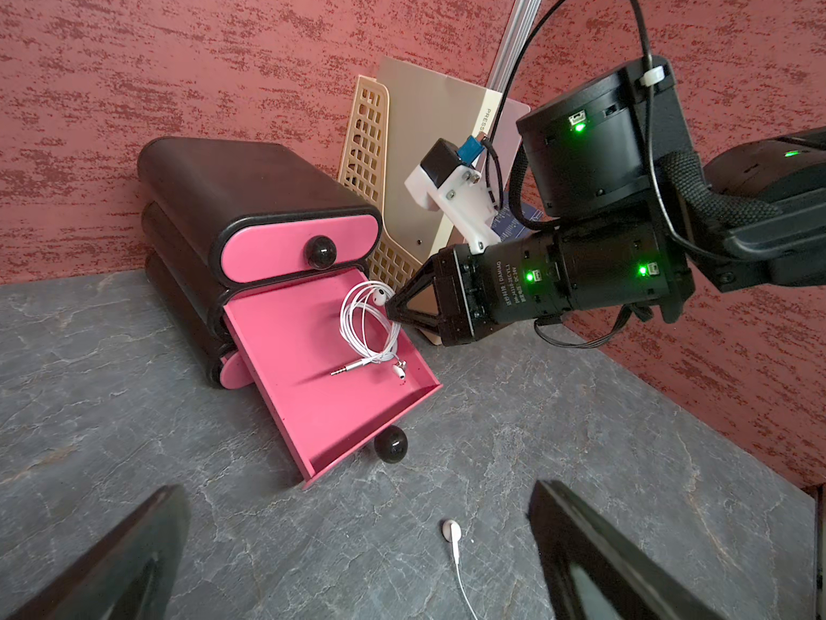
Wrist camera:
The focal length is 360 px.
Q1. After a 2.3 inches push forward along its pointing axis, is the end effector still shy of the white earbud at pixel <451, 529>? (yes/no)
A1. Yes

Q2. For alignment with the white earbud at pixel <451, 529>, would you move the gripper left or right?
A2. Looks like right.

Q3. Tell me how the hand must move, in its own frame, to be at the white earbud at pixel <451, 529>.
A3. It's 3.1 inches to the right, 8.7 inches down and 5.1 inches forward in the gripper's frame.

